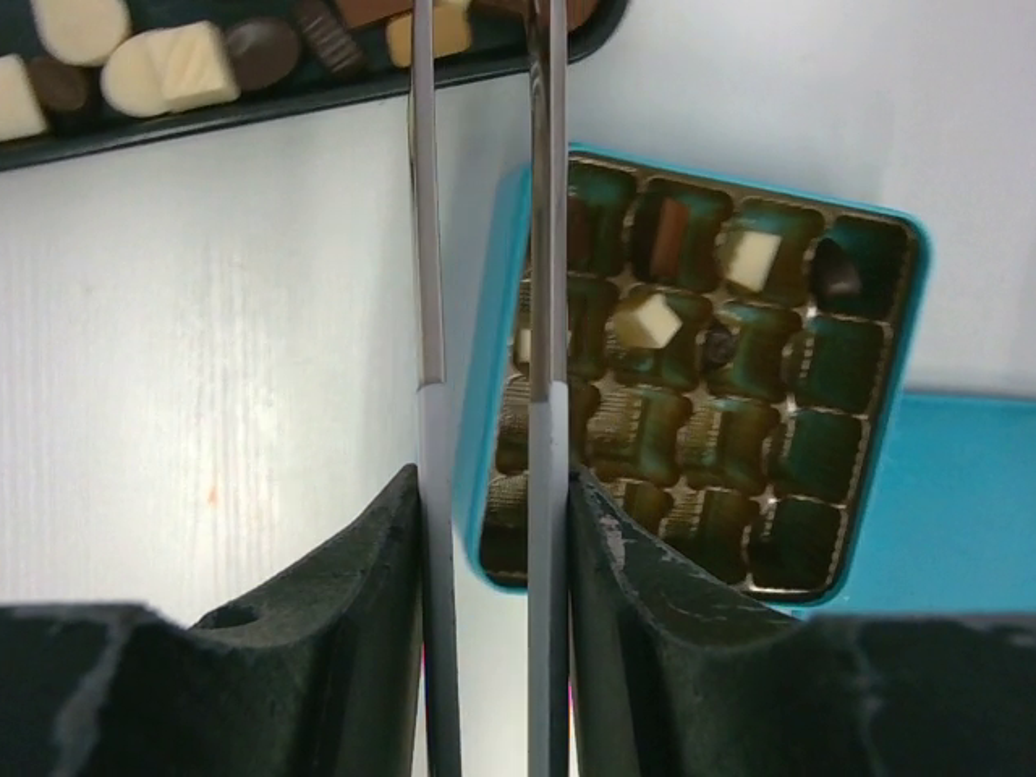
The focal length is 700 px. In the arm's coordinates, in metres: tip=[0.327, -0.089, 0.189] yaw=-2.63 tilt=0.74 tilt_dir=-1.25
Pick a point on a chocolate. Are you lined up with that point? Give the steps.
Chocolate: pixel (263, 39)
Spot straight below the gripper: (430, 371)
Offset right in the image ≈ -0.063 m
Offset up in the image ≈ 0.134 m
Image right, in the arm's axes = (cos(yaw), sin(yaw)) = (cos(-2.63), sin(-2.63)) = (-0.872, -0.490)
Image up, in the arm's axes = (-sin(yaw), cos(yaw)) = (0.490, -0.872)
Move = offset right · image right + offset up · image up = -0.063 · (-0.872, -0.490) + 0.134 · (0.490, -0.872) = (0.121, -0.086) m
Target = tip + move = (0.327, -0.089) + (0.121, -0.086) = (0.448, -0.175) m
Length of the move = √(0.121² + (-0.086)²) = 0.148 m
Lined up (within 0.02 m)? 0.148 ≥ 0.02, so no
